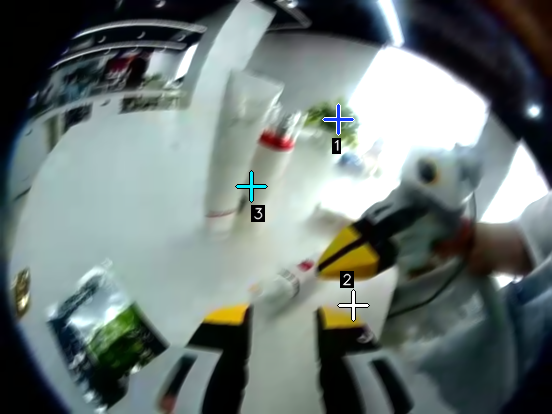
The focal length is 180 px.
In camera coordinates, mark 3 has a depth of twenty-two centimetres.
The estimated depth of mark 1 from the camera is ninety centimetres.
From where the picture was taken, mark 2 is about twenty-one centimetres away.
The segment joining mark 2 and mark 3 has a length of twenty centimetres.
